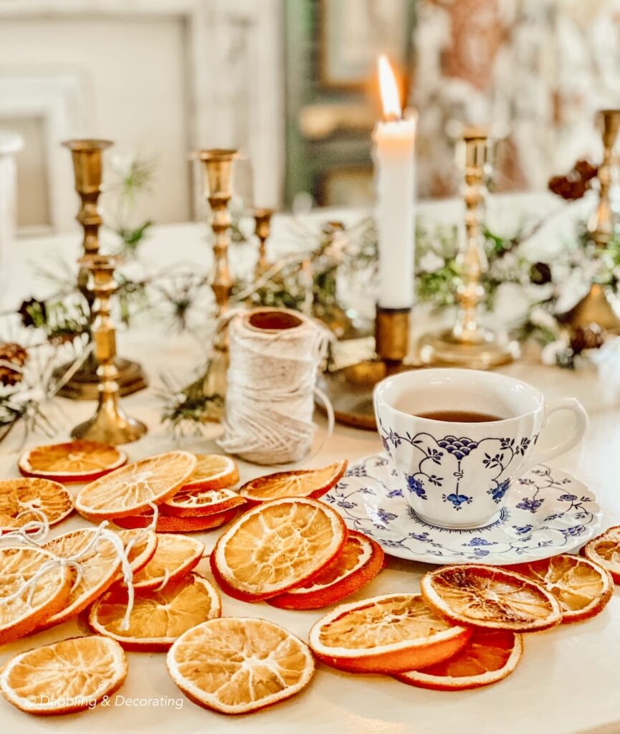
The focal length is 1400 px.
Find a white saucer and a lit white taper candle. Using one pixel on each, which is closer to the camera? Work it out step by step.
White saucer: at (502, 542), depth ≈ 72.0 cm
Lit white taper candle: at (396, 194), depth ≈ 86.0 cm
Compare the depths: 72.0 < 86.0
Answer: white saucer
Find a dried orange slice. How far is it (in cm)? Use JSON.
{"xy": [385, 635], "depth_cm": 64.4}
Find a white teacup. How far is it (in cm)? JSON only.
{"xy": [466, 448], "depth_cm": 71.3}
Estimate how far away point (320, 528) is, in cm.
70.7
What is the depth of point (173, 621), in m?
0.67
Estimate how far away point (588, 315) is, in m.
1.02
